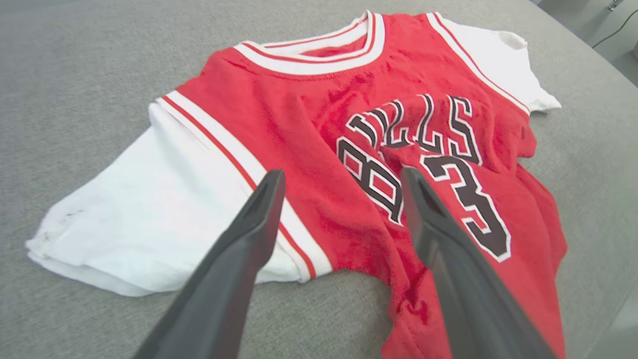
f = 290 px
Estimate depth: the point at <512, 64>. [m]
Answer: The range from the camera to the point at <512, 64> is 0.299m.
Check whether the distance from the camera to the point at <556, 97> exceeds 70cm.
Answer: No
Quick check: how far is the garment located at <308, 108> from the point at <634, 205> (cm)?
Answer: As the crow flies, the garment located at <308, 108> to the point at <634, 205> is 30.8cm.
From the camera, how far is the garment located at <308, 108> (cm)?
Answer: The garment located at <308, 108> appears at a camera distance of 21.8cm.
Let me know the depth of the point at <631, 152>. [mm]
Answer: In this image, the depth of the point at <631, 152> is roughly 278mm.
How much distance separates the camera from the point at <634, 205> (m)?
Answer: From where the picture was taken, the point at <634, 205> is about 0.244m away.
